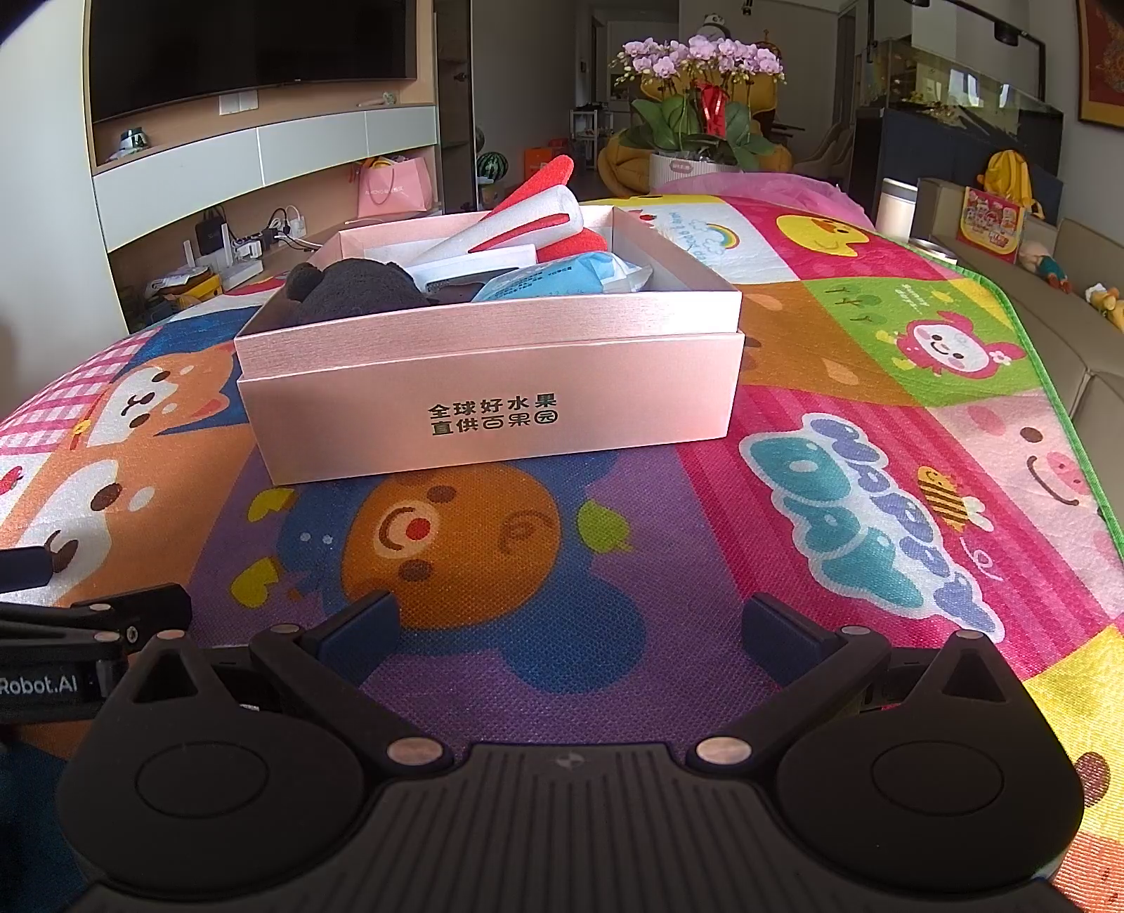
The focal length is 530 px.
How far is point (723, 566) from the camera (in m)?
0.167
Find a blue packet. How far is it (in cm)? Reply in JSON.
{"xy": [556, 277], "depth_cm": 19.8}
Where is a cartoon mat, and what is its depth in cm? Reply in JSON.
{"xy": [879, 435], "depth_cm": 25.0}
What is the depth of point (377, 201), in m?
1.917
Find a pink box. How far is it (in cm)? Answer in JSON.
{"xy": [492, 399], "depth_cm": 18.9}
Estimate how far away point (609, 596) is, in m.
0.159
